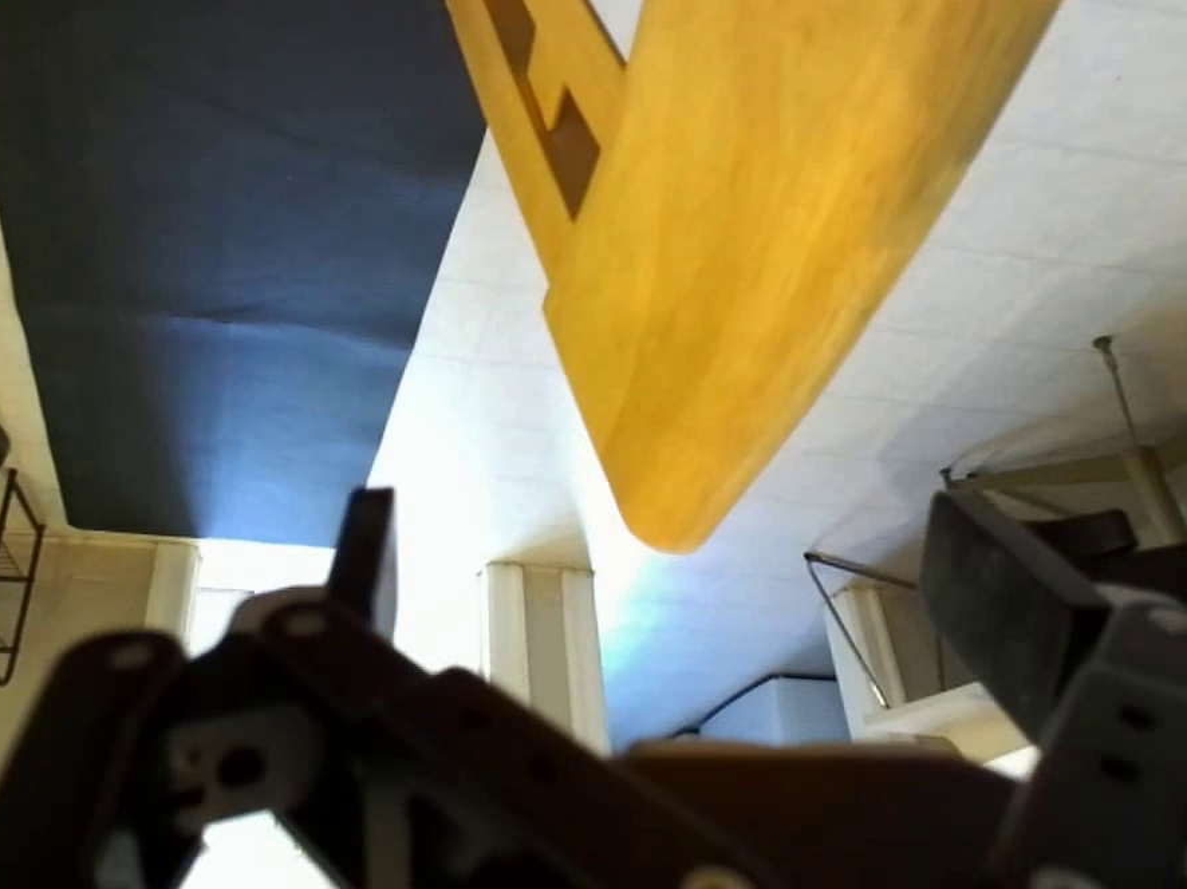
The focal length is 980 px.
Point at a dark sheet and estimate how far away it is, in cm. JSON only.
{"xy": [232, 123], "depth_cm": 141.3}
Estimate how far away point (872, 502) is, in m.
2.427
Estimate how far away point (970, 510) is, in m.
0.145
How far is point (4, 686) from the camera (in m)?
2.388
